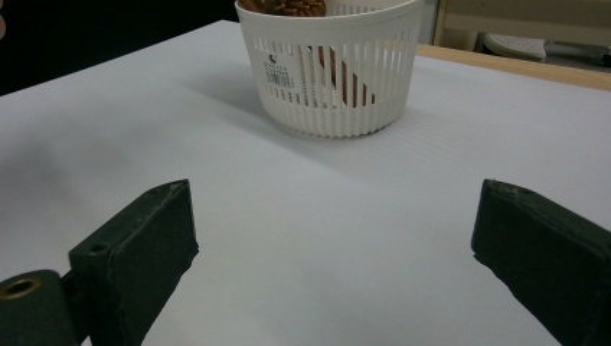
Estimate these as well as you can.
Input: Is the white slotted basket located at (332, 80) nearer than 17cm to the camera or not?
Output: no
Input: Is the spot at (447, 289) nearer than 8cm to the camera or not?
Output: no
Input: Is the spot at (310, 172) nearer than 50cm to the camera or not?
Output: yes
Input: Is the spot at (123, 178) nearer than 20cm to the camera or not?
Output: no
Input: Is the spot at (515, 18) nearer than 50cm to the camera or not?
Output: no
